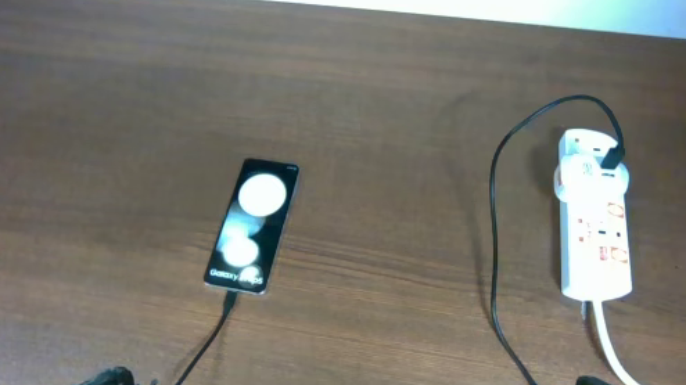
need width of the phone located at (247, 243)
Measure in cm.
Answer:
7.1
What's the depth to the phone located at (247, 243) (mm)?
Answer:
508
